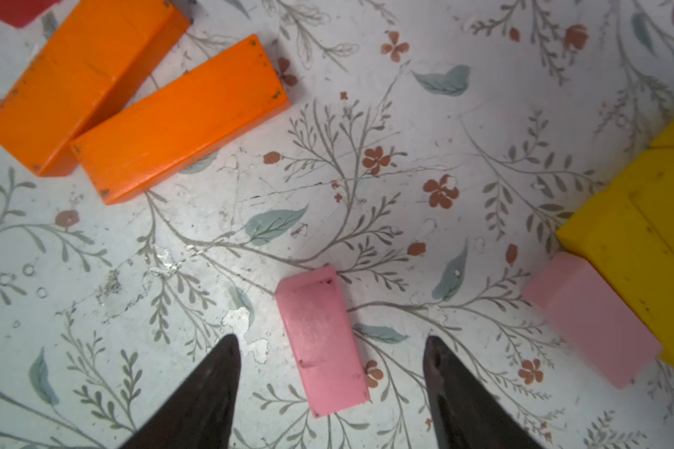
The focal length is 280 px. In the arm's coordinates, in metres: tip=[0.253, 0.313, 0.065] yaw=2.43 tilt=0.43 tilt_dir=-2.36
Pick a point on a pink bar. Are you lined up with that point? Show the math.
Pink bar: at (322, 338)
Where the gripper would land: (331, 311)
Error right in the picture ≈ -0.004 m
Error up in the picture ≈ -0.012 m
Picture right, in the arm's axes = (cos(yaw), sin(yaw)) = (cos(2.43), sin(2.43)) = (-0.757, 0.653)
Picture up, in the arm's axes = (-sin(yaw), cos(yaw)) = (-0.653, -0.757)
Move = error right × picture right + error up × picture up = -0.004 × (-0.757, 0.653) + (-0.012) × (-0.653, -0.757) = (0.011, 0.006) m
Goal = tip + move = (0.253, 0.313) + (0.011, 0.006) = (0.264, 0.319) m
Distance to move = √(0.011² + 0.006²) = 0.013 m
Lined up (within 0.02 m)? 0.013 < 0.02, so yes
